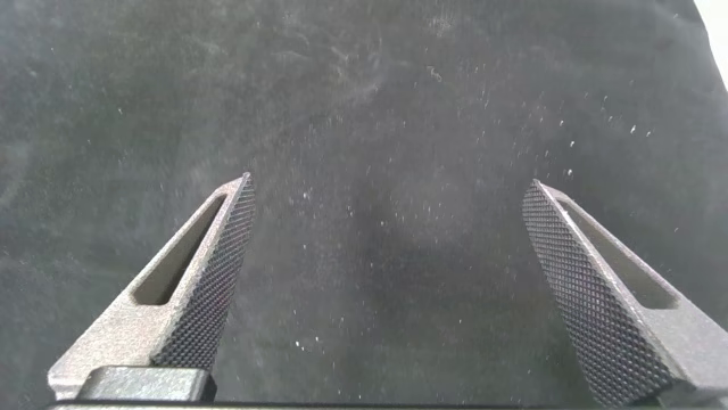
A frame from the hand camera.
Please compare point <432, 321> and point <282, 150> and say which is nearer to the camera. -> point <432, 321>
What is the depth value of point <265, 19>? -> 24.8 cm
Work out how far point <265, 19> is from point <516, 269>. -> 22.4 cm
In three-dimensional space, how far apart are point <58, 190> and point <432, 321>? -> 21.2 cm
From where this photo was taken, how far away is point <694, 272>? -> 19.8 cm
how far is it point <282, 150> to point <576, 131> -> 17.8 cm
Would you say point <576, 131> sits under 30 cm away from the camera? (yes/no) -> yes
